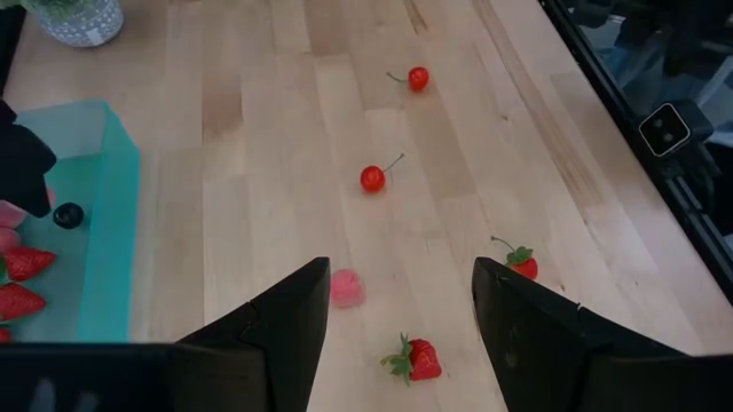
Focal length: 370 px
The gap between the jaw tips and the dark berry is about 39.5 cm.
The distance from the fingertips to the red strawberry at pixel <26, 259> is 39.5 cm.
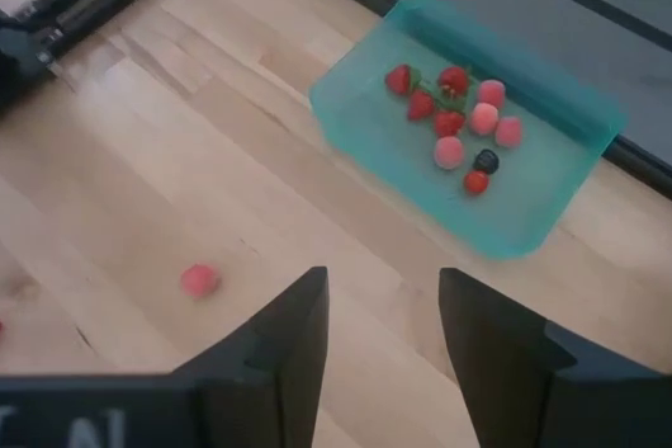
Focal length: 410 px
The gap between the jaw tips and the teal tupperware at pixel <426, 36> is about 44.1 cm.
